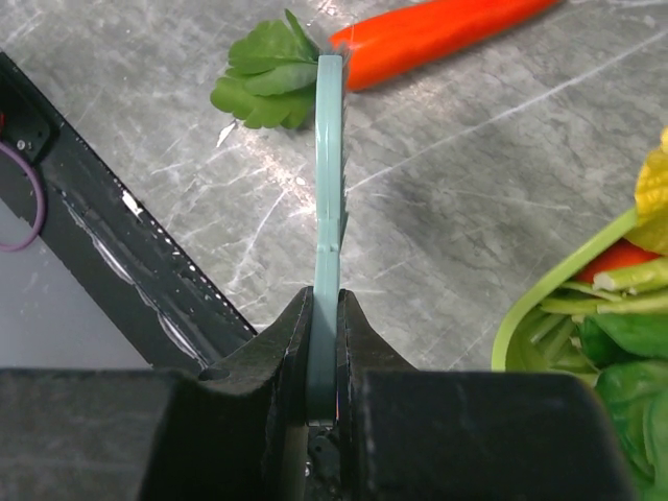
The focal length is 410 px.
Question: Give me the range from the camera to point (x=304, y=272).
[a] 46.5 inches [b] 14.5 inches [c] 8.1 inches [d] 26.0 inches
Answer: [b]

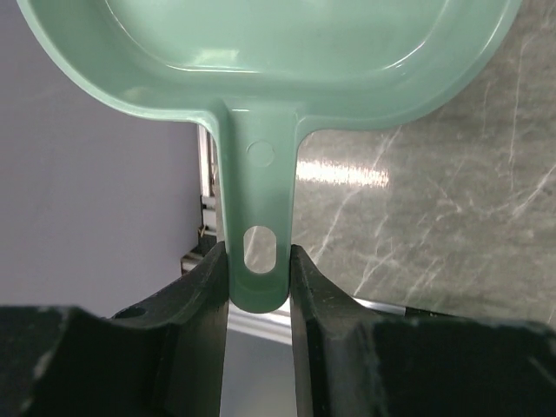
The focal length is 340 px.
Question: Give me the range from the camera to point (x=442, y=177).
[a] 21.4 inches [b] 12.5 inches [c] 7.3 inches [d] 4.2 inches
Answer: [b]

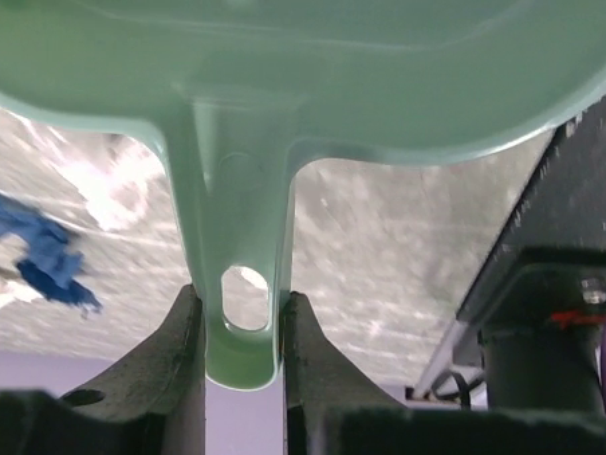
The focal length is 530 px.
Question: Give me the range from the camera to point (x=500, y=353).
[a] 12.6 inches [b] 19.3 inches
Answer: [a]

